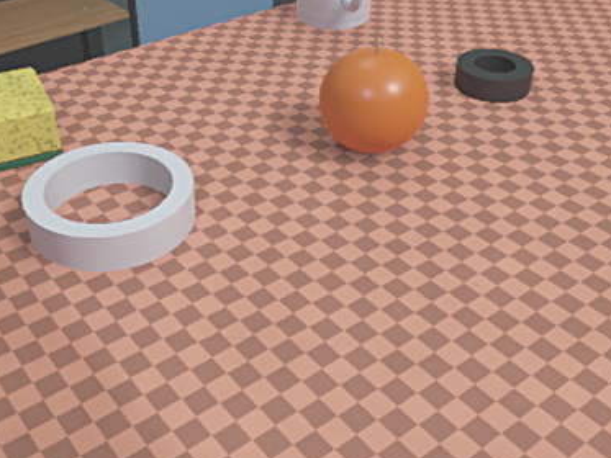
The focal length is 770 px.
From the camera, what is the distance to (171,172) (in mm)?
460

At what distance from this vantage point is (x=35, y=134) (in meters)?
0.495

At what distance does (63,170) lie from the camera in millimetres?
464

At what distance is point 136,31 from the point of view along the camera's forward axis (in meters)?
1.849

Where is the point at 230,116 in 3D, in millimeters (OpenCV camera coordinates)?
(-56, -84, 564)

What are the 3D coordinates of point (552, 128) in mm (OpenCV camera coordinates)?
(178, -73, 561)

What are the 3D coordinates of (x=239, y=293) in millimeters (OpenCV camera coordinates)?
(-35, 34, 412)

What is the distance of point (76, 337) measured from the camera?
38.3cm

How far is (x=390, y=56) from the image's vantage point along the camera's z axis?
49.6cm

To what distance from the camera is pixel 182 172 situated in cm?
46.0

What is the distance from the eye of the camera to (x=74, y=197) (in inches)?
18.83

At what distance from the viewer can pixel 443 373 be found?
1.222 feet
